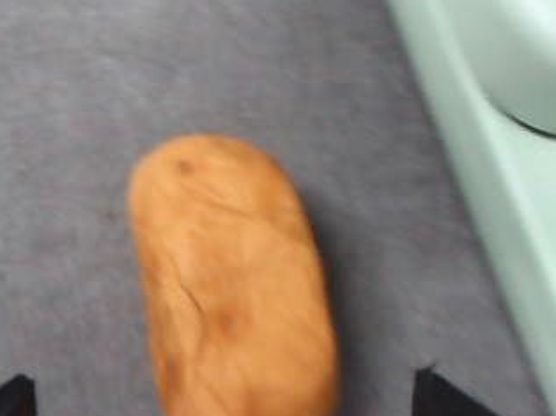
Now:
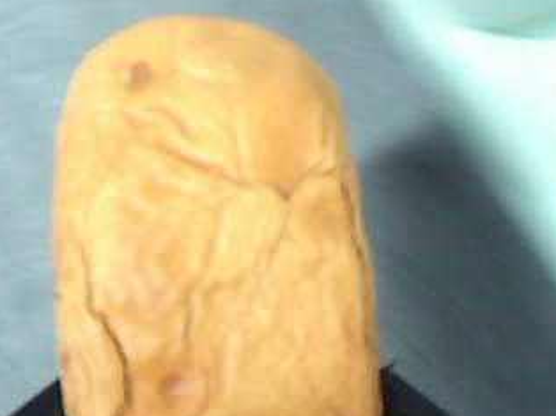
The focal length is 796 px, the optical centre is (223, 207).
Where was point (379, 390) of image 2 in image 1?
on the gripper
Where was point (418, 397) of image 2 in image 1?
on the gripper
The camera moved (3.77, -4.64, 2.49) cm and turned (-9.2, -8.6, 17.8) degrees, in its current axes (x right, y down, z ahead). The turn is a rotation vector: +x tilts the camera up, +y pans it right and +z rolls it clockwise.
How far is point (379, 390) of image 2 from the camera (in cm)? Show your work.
Same point in image 1: it moves with the camera, so can't triangulate
Depth by eye ≈ 10.8 cm
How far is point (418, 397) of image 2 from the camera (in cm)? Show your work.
Same point in image 1: it moves with the camera, so can't triangulate
Depth by eye ≈ 11.1 cm
